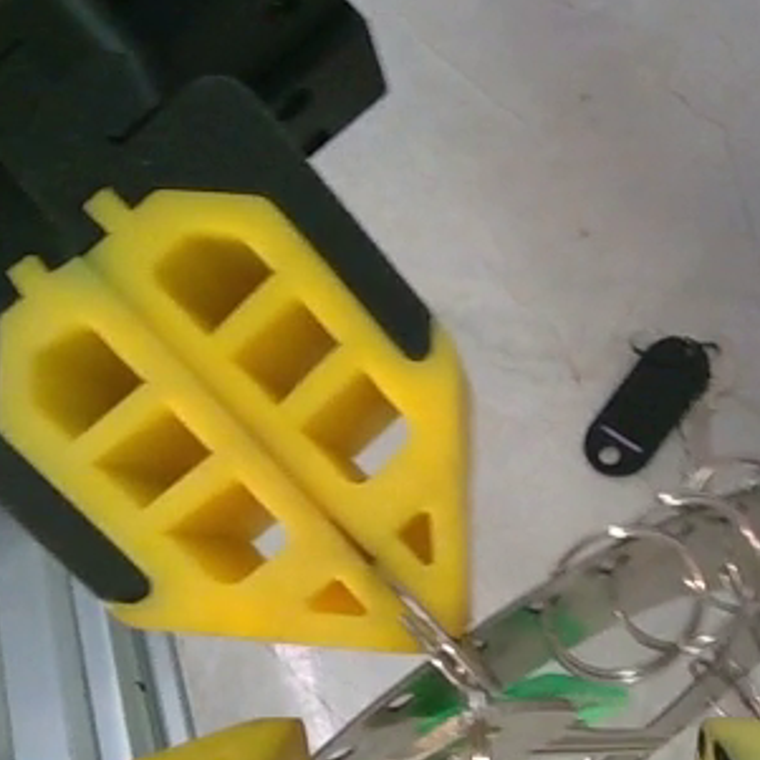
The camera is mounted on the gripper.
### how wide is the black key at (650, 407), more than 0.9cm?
yes

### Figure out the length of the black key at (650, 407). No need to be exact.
5cm

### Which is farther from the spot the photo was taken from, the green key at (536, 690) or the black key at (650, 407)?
the black key

